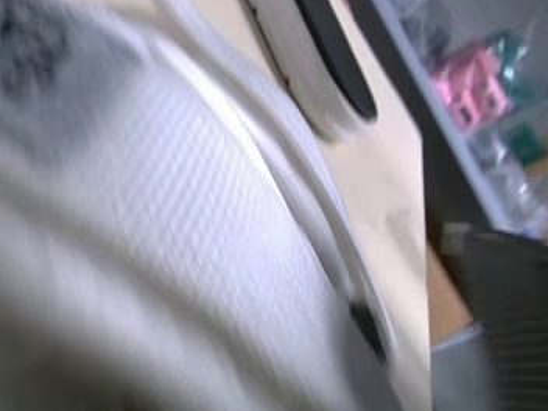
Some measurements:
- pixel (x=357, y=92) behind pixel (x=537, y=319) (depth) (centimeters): 28.1
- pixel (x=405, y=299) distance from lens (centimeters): 37.0
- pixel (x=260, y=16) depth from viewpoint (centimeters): 35.4
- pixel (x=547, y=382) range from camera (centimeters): 8.0
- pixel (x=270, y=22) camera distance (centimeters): 35.2
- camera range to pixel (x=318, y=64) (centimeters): 34.8
